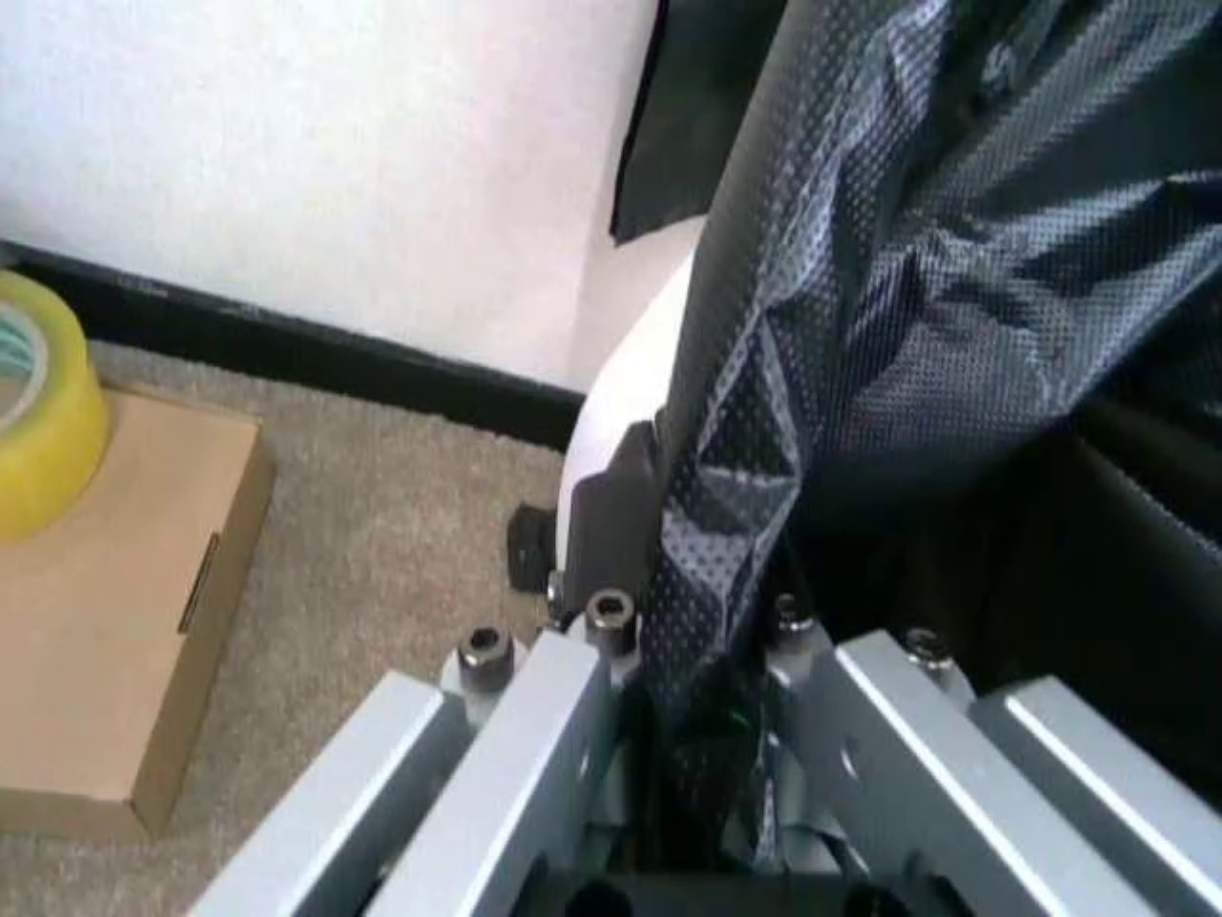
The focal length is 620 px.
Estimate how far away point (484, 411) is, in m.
0.516
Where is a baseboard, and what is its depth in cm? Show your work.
Position in the image: (128, 310)
Edge pixels: (280, 379), (295, 319)
Apparent span = √((295 - 280)² + (379 - 319)²) = 62 px
Actual span ≈ 4.7 cm
Depth = focal length · actual span / apparent span = 620 · 4.7 / 62 = 47.0 cm
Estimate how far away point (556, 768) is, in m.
0.072
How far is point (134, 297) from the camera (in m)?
0.436
